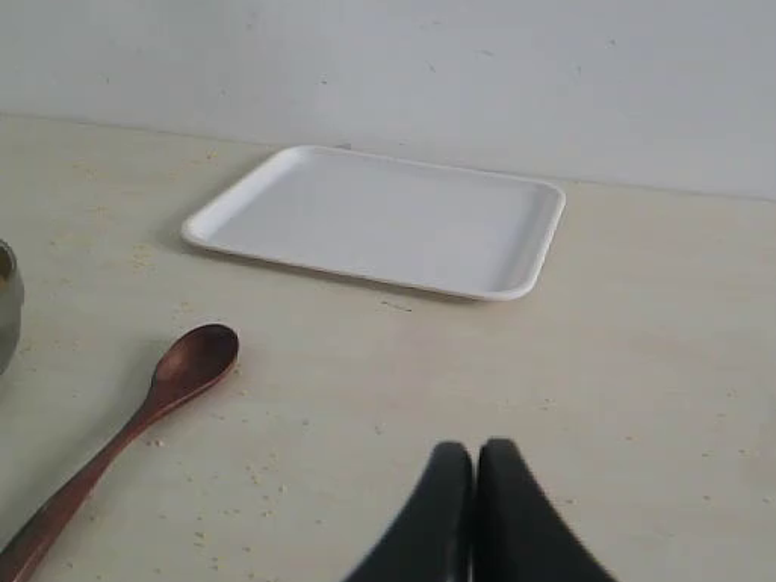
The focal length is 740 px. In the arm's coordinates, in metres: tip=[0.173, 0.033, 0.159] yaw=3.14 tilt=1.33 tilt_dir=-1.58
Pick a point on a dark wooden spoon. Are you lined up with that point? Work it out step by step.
Dark wooden spoon: pixel (130, 424)
Where the gripper would land if it went straight down: below the image
Error right in the image ≈ -0.166 m
Error up in the image ≈ 0.192 m
Image right, in the arm's axes = (cos(yaw), sin(yaw)) = (cos(3.14), sin(3.14)) = (-1.000, 0.002)
Image up, in the arm's axes = (-sin(yaw), cos(yaw)) = (-0.002, -1.000)
Move = error right * image right + error up * image up = -0.166 * (-1.000, 0.002) + 0.192 * (-0.002, -1.000) = (0.166, -0.192) m
Goal = tip + move = (0.173, 0.033) + (0.166, -0.192) = (0.339, -0.159) m
Length of the move = sqrt(0.166^2 + (-0.192)^2) = 0.254 m
Lined up (within 0.02 m)? 0.254 >= 0.02, so no
